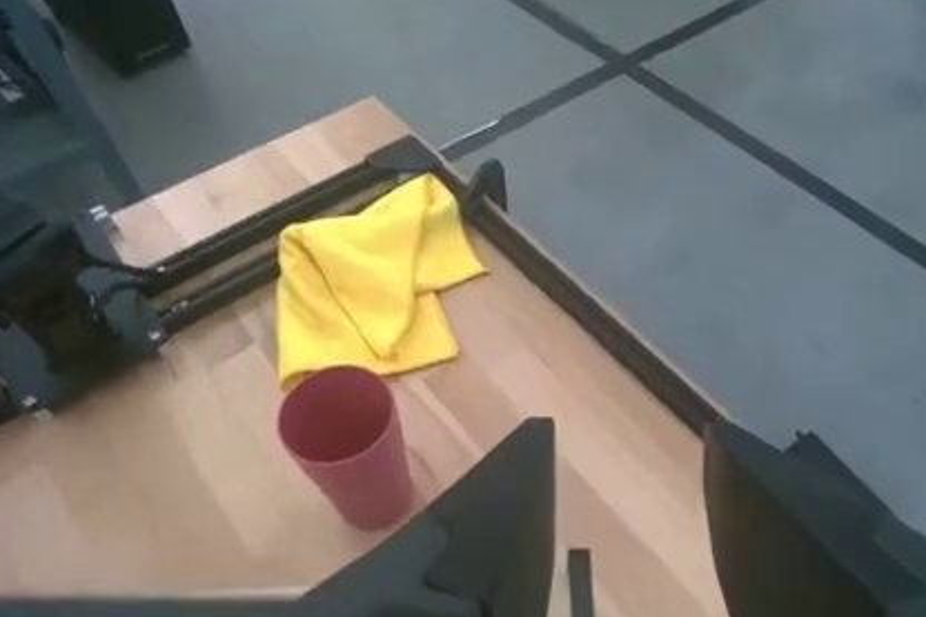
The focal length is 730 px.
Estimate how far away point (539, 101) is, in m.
2.48
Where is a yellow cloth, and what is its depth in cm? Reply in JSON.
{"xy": [370, 263], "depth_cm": 68.6}
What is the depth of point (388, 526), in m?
0.57
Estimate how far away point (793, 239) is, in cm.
209.4
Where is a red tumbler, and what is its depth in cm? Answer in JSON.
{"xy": [339, 426], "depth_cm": 52.7}
